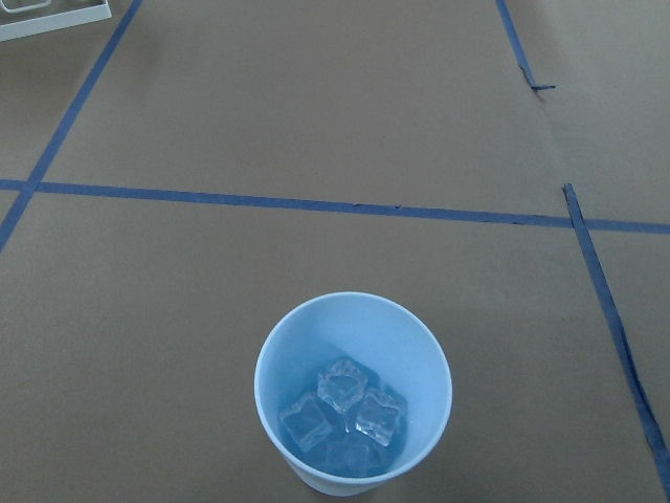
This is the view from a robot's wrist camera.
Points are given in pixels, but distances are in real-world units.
**Question:** Straight-line distance, the spot at <487, 462> to the spot at <35, 320>?
**Answer:** My estimate is 27.0 cm.

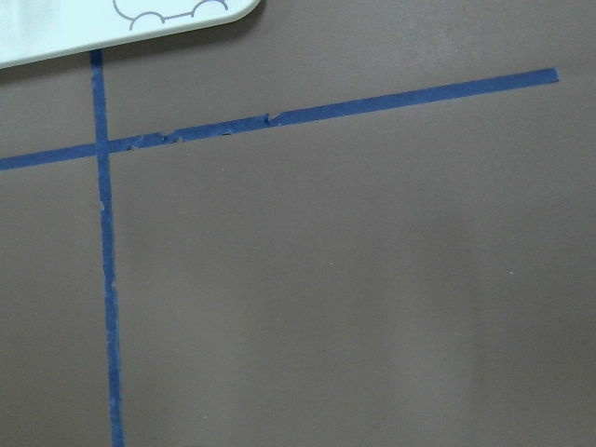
**Question:** Straight-line distance, the spot at <384, 309> to the spot at <403, 415>?
**Answer:** My estimate is 6.9 cm.

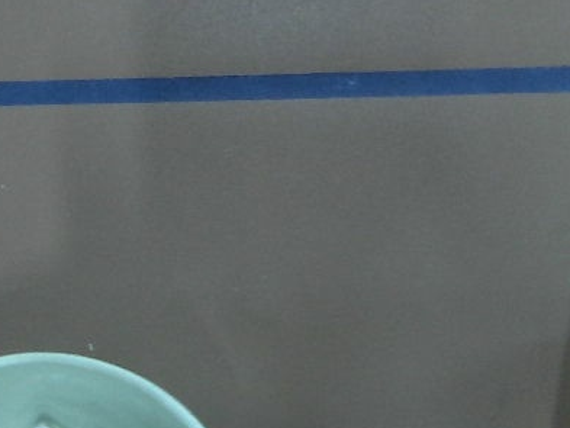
**Question:** Straight-line distance, the spot at <344, 140> to the spot at <292, 32>?
**Answer:** My estimate is 4.8 cm.

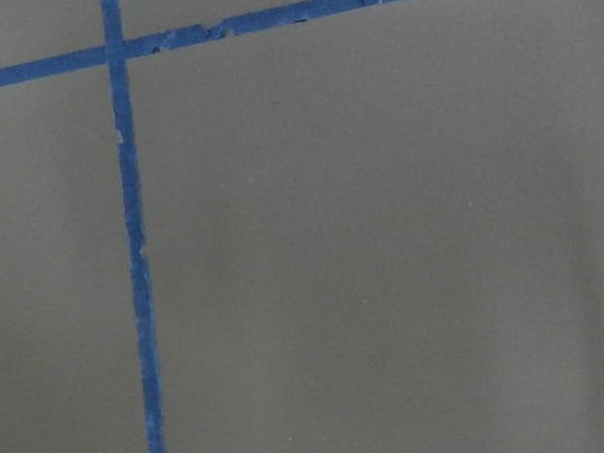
**Question:** Straight-line distance, the spot at <538, 196> to the spot at <601, 42>?
**Answer:** My estimate is 7.4 cm.

